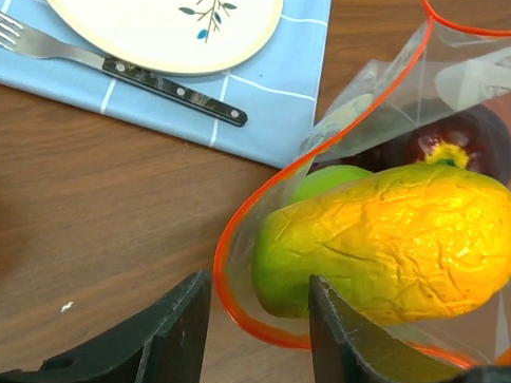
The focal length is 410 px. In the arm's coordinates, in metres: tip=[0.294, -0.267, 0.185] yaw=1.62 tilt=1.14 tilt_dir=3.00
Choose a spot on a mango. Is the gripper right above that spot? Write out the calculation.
Mango: pixel (401, 240)
Going straight down, the gripper lands at: (245, 287)
Gap right in the image ≈ 0.042 m
Gap up in the image ≈ 0.014 m
Image right, in the arm's axes = (cos(yaw), sin(yaw)) = (cos(1.62), sin(1.62)) = (-0.049, 0.999)
Image up, in the arm's axes = (-sin(yaw), cos(yaw)) = (-0.999, -0.049)
Move = gap right × image right + gap up × image up = 0.042 × (-0.049, 0.999) + 0.014 × (-0.999, -0.049) = (-0.016, 0.041) m
Target = tip + move = (0.294, -0.267) + (-0.016, 0.041) = (0.278, -0.226) m
Length of the move = √((-0.016)² + 0.041²) = 0.044 m
Lined up (within 0.02 m)? 0.044 ≥ 0.02, so no
